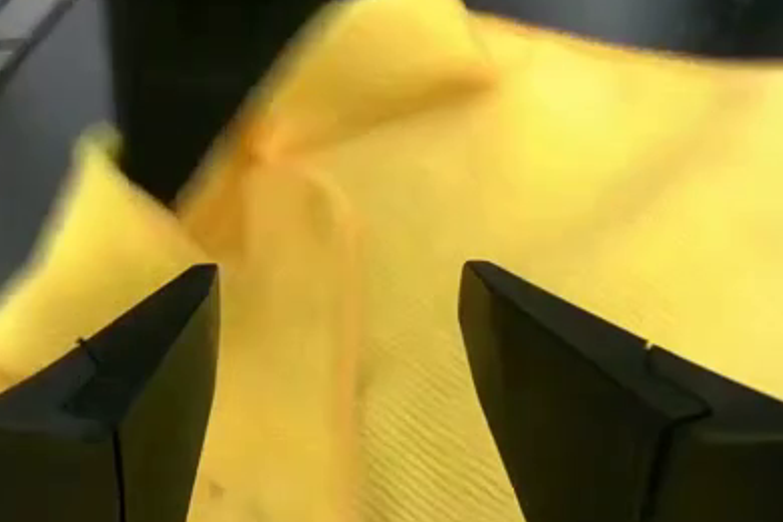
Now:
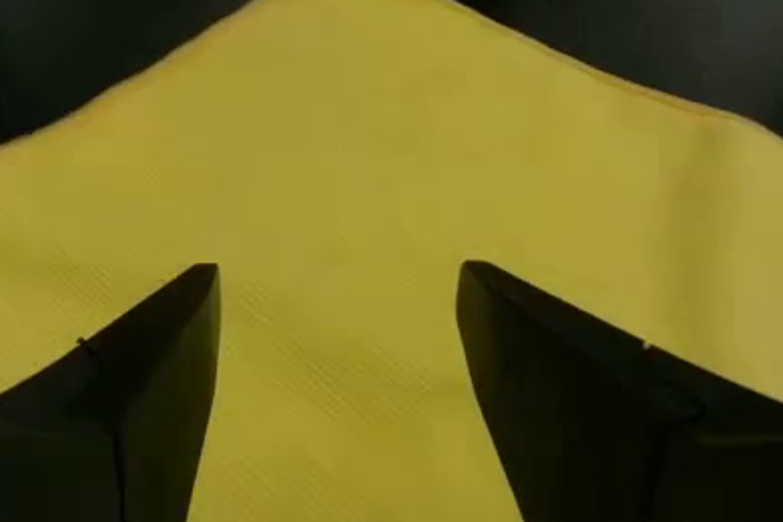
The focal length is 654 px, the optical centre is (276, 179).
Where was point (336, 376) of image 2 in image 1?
hidden
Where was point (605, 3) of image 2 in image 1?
out of view
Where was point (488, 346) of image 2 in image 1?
on the gripper
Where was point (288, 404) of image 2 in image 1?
hidden
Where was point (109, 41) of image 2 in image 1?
hidden
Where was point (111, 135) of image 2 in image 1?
[340, 128]
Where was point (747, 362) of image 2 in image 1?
out of view
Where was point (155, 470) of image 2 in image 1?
on the gripper
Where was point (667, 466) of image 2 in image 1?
on the gripper
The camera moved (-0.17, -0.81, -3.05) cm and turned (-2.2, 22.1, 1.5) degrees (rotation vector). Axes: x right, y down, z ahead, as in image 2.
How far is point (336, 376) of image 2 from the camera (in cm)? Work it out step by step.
Match in image 1: hidden, so can't triangulate
Depth by eye: about 17.4 cm
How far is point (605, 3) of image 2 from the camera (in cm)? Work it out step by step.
Match in image 1: out of view, so can't triangulate
Depth by eye: about 28.0 cm
